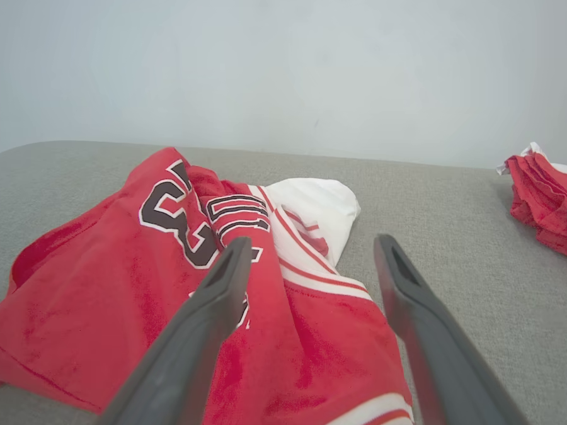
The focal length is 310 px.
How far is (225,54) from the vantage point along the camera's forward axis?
1.988ft

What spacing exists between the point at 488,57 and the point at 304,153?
0.362 m

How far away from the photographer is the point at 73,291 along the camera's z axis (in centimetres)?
23.7

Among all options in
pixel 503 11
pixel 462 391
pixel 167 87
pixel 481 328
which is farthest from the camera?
pixel 167 87

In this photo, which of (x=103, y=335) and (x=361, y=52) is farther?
(x=361, y=52)

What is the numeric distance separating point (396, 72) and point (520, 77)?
0.201 metres

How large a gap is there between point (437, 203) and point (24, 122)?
98.4 cm

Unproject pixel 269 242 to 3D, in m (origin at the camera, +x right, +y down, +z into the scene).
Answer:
(-0.010, 0.022, 0.230)

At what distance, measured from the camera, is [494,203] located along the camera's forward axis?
1.087 feet

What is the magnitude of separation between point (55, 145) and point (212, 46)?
32.1 cm

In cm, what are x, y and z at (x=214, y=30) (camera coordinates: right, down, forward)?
(-12.0, -32.4, 59.1)

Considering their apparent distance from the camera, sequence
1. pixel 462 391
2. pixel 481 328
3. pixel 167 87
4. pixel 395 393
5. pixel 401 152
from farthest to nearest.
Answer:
pixel 167 87 → pixel 401 152 → pixel 481 328 → pixel 395 393 → pixel 462 391

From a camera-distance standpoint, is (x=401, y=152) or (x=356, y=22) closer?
(x=356, y=22)

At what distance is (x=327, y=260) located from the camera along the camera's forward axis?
25.0 cm

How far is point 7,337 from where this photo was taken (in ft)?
0.717

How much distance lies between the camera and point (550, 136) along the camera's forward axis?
0.491 meters

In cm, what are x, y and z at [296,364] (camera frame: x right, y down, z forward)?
(0.7, 8.4, 16.6)

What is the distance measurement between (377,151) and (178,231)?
1.533 ft

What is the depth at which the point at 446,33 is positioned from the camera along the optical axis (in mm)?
476

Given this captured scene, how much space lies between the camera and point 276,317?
0.602 feet

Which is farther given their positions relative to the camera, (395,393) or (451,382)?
(395,393)

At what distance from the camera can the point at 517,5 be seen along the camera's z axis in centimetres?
42.9

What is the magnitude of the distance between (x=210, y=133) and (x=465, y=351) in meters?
0.698
